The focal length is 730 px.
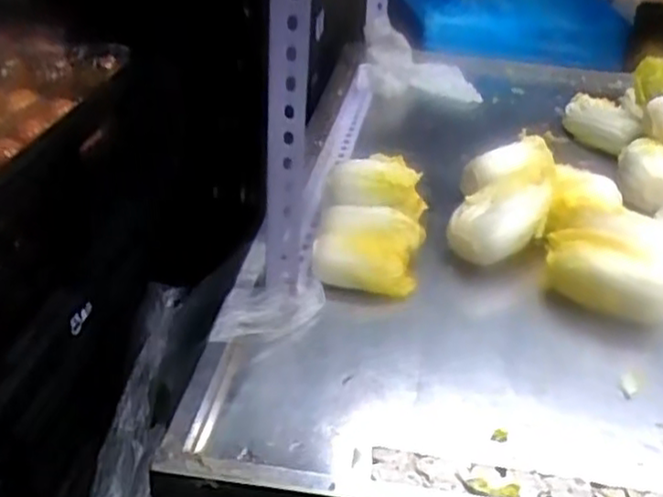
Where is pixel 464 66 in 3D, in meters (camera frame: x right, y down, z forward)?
(0.223, -0.306, 1.213)

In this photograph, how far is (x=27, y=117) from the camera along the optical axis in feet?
2.657

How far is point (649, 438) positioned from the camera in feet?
2.006

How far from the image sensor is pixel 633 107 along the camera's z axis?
106.0 centimetres

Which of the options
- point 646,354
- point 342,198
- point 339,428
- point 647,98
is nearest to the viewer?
point 339,428

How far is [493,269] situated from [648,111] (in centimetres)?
37.1

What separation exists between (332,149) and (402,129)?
6.18 inches

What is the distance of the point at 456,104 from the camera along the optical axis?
3.813 feet

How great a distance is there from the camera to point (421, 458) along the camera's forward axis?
57.8 cm

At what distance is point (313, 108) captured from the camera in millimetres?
1157

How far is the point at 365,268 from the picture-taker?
768 mm

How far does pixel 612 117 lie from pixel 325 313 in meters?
0.602

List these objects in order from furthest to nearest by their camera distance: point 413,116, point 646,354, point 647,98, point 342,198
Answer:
point 413,116
point 647,98
point 342,198
point 646,354

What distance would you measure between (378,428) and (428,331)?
16.1 centimetres

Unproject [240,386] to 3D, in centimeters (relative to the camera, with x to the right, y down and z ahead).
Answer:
(-7.8, 12.0, 63.5)

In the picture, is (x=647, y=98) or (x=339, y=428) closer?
(x=339, y=428)

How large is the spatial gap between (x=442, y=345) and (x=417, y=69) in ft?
1.974

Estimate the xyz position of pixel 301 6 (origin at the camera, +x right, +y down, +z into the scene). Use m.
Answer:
(-0.025, -0.206, 0.622)

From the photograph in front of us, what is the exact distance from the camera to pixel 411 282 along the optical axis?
2.521 ft

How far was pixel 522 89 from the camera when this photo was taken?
1.215m

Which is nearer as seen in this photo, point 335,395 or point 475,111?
point 335,395

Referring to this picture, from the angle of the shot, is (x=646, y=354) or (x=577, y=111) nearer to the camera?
(x=646, y=354)

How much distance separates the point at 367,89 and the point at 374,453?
2.120 feet
